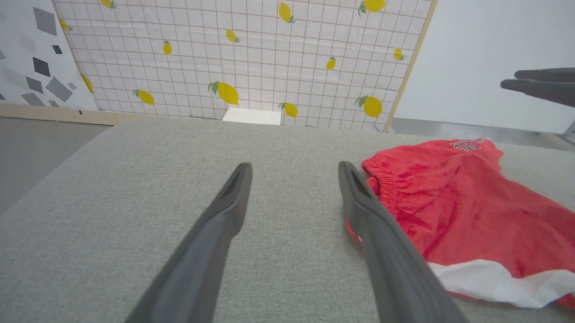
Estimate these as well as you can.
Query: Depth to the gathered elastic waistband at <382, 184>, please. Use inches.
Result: about 9.1 inches
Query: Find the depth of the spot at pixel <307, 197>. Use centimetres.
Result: about 26.0 centimetres
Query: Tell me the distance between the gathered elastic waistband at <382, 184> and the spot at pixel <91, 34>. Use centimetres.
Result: about 107.0 centimetres
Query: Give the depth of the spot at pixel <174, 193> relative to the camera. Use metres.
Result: about 0.254 metres
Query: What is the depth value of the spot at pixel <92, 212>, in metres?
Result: about 0.229 metres
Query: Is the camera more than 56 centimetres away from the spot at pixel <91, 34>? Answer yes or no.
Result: yes
